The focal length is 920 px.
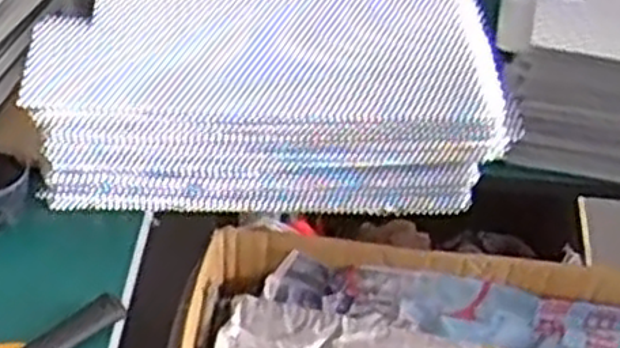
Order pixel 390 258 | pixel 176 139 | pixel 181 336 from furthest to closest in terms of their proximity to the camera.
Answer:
pixel 390 258, pixel 181 336, pixel 176 139

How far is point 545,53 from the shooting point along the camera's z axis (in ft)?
2.303

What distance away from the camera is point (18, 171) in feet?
2.270

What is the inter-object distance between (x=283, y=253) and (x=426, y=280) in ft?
0.453

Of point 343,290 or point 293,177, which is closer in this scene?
point 293,177

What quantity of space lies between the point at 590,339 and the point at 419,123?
319 millimetres

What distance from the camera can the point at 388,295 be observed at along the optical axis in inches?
34.91

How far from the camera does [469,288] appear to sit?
865 millimetres

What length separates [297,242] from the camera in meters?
0.865

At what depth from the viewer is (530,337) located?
0.861m

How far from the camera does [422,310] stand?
89.8 centimetres

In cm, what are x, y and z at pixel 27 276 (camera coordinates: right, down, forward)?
(-21.1, 7.7, 67.9)

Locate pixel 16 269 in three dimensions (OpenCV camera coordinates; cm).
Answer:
(-22.1, 7.2, 68.3)

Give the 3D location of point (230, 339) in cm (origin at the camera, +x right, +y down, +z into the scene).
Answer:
(-7.1, 14.7, 81.2)

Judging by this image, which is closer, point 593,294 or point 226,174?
point 226,174

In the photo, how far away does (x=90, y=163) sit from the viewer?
0.674m

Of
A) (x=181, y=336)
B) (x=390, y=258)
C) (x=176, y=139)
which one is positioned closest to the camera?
(x=176, y=139)

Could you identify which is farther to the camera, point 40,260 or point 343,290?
point 343,290

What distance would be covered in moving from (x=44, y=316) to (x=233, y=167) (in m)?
0.176

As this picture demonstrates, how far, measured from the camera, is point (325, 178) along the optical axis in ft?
2.305

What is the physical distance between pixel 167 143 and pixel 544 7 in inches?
12.10

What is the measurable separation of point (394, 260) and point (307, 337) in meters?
0.113

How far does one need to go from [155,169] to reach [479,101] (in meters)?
0.242
